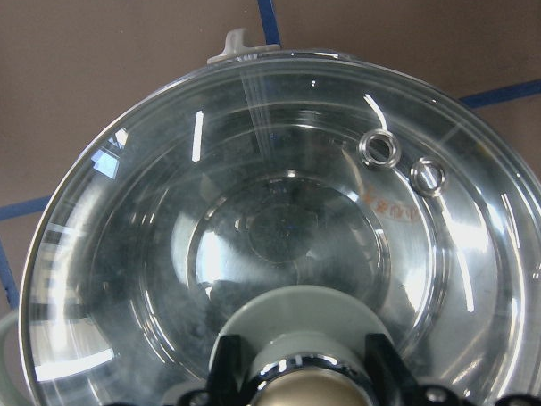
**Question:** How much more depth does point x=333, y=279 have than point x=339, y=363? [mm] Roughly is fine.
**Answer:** 136 millimeters farther.

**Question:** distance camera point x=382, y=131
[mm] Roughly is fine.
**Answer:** 206 millimeters or so.

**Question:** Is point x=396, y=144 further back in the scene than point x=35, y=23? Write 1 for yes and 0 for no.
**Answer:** 0

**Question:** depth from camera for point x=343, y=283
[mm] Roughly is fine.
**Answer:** Maybe 266 millimeters.

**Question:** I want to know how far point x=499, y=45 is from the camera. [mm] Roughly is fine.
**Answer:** Roughly 288 millimeters from the viewpoint.

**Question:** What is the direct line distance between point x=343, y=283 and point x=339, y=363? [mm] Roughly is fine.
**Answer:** Estimated: 139 millimeters.

